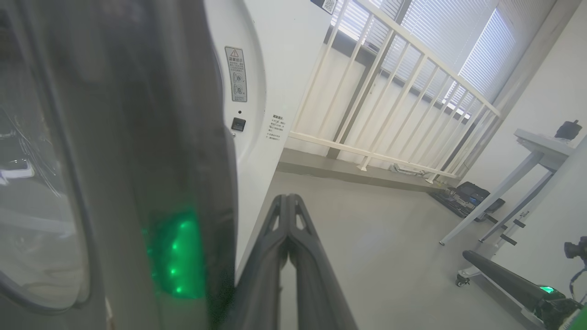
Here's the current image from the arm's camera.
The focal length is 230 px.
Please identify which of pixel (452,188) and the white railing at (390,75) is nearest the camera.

The white railing at (390,75)

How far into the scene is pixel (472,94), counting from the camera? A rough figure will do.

1.7 metres

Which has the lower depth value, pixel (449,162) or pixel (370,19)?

Pixel (370,19)

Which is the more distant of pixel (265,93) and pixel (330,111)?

Pixel (330,111)

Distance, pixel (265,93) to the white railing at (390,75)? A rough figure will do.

1.3 metres

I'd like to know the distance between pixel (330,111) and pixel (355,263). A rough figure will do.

0.9 metres

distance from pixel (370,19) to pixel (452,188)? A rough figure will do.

1.7 metres

